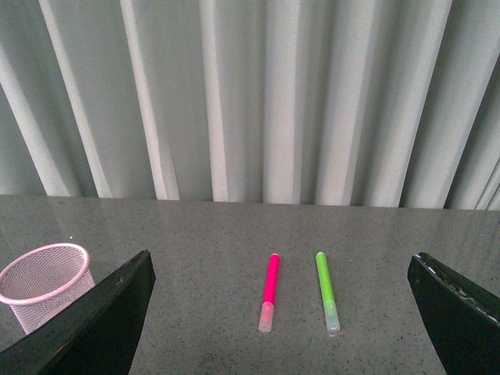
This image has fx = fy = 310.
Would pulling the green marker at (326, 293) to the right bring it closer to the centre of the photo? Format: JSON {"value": "no"}
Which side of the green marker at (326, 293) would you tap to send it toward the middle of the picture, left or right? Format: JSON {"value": "right"}
